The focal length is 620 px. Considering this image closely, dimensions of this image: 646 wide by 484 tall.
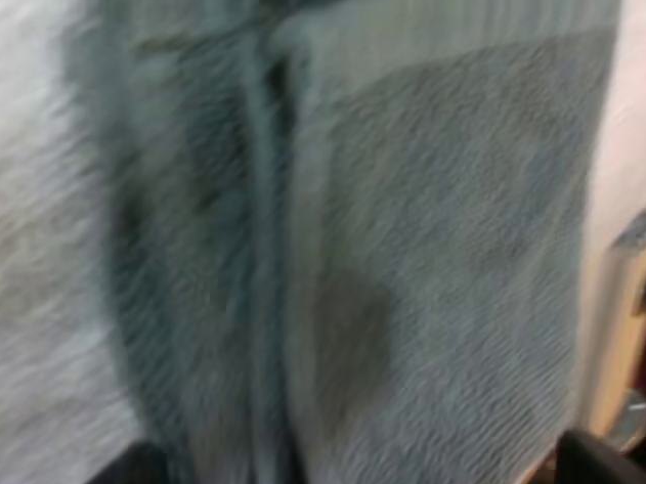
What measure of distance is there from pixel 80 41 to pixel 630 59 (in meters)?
0.229

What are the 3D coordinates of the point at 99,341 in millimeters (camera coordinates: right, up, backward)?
(-31, -14, -89)

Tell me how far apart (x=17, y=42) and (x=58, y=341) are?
0.038 metres

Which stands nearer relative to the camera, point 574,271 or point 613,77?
point 613,77

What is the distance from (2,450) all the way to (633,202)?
1.068ft

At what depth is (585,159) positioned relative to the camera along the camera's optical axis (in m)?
0.240

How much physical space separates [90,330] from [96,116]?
3.0cm

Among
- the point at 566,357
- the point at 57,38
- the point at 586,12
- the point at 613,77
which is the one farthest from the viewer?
the point at 566,357

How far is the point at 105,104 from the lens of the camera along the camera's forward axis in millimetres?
79

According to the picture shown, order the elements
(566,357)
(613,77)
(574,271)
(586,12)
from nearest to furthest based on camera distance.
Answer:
1. (586,12)
2. (613,77)
3. (574,271)
4. (566,357)

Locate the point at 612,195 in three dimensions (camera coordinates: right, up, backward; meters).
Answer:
(0.137, 0.022, -0.293)

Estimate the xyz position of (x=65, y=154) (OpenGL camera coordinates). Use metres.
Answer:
(-0.031, 0.011, -0.077)

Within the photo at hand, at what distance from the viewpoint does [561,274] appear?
26.9cm

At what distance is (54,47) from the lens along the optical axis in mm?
72

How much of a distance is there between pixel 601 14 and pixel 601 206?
10.5cm

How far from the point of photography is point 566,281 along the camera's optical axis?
0.279 m

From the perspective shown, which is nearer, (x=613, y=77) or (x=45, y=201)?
(x=45, y=201)

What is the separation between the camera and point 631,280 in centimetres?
34.8

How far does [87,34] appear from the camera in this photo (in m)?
0.074

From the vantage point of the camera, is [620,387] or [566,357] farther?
[620,387]

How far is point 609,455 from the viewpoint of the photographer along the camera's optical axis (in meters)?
0.081

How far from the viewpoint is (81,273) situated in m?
0.083
